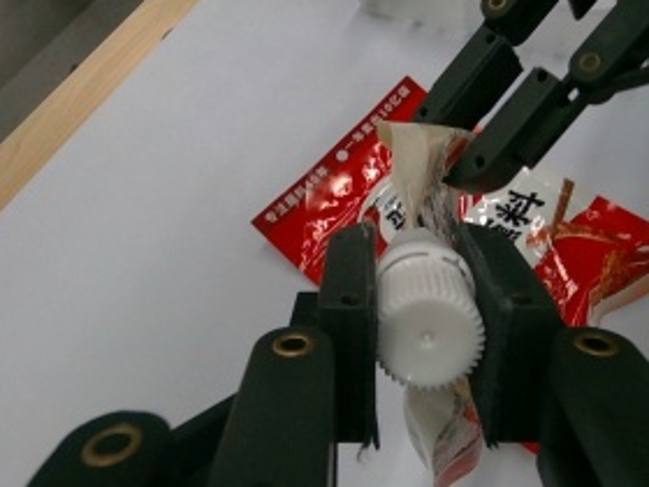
How far from the camera would you say the point at <200, 73> is, in metres? Return JSON. -> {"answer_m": 0.446}
Camera-to-point at <434, 142> range, in metres? Return JSON. -> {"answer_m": 0.107}
Of the point at <124, 212> and the point at <28, 1>, which is a longer way from the camera? Return JSON. -> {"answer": "point at <28, 1>"}
depth from camera for the point at <40, 223>
Report lengths in metres. Return JSON. -> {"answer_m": 0.395}
the depth at the point at <344, 402>, in metres? Return JSON. -> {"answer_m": 0.080}
